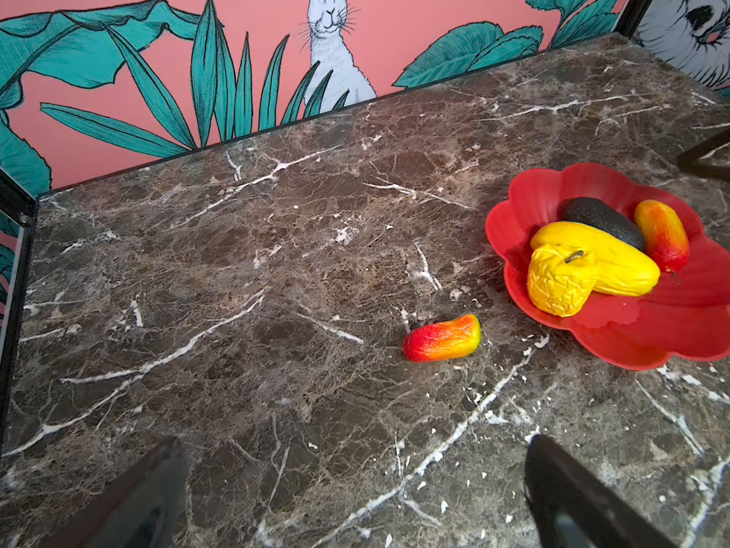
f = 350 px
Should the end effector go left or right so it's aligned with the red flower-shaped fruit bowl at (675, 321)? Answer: Right.
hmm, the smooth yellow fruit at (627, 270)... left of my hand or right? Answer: Right for the smooth yellow fruit at (627, 270).
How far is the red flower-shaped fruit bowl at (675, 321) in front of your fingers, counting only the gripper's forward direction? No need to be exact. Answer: About 0.22 m along the axis.
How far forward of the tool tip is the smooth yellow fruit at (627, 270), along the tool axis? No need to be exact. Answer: Approximately 0.25 m.
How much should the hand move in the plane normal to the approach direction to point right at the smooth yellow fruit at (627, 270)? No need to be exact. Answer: To center the smooth yellow fruit at (627, 270) on the tool axis, the gripper moves 0.29 m to the right and 0.08 m down.
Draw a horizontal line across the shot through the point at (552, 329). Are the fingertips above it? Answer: No.
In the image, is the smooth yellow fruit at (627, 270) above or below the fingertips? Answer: The smooth yellow fruit at (627, 270) appears above the fingertips in the image.
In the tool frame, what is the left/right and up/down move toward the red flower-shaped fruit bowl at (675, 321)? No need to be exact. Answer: Move 0.33 m to the right and 0.13 m down.
